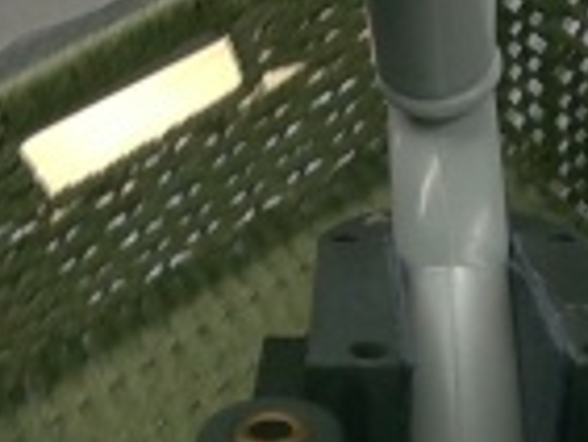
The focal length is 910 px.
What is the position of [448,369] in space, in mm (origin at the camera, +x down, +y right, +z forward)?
(15, 16, 91)

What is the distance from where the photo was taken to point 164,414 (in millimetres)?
329

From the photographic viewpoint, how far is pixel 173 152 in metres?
0.34

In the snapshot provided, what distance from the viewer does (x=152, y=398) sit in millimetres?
335

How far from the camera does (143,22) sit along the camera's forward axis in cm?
29.7

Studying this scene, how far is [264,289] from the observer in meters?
0.36

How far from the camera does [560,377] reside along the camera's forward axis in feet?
0.26

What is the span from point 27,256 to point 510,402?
10.35 inches

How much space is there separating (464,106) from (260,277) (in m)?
0.25

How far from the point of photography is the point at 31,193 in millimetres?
312

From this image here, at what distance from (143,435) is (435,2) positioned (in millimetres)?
258

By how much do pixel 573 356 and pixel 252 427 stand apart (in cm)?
2.8

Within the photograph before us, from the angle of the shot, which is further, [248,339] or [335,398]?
[248,339]

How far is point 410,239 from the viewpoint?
0.354ft

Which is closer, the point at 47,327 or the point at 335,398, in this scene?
the point at 335,398

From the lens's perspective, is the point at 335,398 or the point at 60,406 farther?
the point at 60,406

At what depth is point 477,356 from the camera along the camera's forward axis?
92 millimetres

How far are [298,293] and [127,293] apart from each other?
0.220ft

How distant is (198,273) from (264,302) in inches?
1.29

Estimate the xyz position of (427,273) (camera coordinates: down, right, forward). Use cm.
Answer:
(0.6, 1.5, 10.3)

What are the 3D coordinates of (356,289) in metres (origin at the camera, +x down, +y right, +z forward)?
(0.007, 0.007, 0.092)
